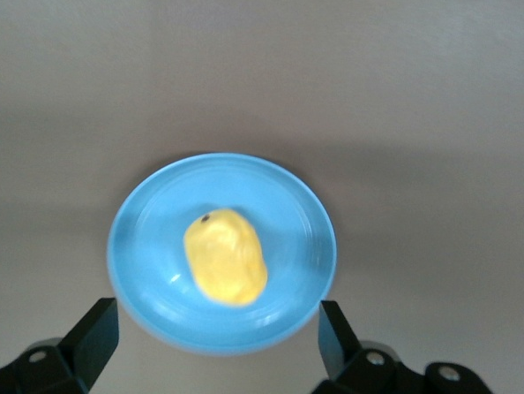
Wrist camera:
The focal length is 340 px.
**Is the closest approach of the TCP's axis to the plate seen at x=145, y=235 within 3 centimeters? Reply YES or NO.**
NO.

**Is the closest approach of the TCP's axis to the potato within 2 centimeters? Reply YES or NO.**
YES.

**Camera distance of the plate? Tell me briefly.**
29.9 centimeters from the camera.

